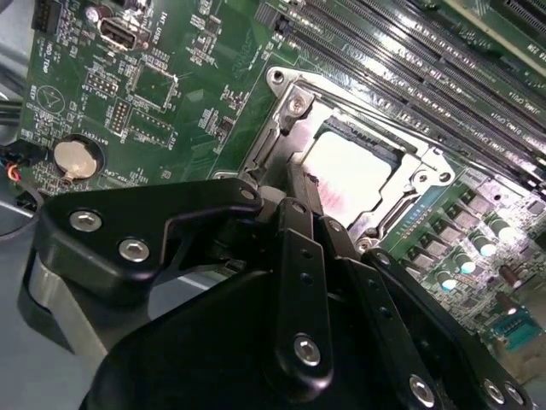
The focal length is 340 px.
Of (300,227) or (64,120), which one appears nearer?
(300,227)

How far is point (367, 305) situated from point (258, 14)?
0.382 ft

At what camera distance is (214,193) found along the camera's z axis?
0.103m

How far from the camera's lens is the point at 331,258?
107 millimetres

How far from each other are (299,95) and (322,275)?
0.087m

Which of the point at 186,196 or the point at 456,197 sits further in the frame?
the point at 456,197

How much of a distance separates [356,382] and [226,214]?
0.183 ft

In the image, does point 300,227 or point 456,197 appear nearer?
point 300,227

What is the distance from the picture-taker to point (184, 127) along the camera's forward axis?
15.9cm

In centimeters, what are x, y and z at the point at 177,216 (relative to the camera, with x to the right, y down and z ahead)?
(-2.4, 0.3, 8.6)

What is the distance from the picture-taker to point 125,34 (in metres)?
0.127

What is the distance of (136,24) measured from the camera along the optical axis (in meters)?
0.136

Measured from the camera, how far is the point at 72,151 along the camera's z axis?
159 millimetres

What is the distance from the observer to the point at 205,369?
0.059m

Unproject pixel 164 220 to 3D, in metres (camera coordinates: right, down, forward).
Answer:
(-0.026, 0.004, 0.082)

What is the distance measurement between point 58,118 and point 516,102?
0.684ft

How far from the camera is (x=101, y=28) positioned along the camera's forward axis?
127mm
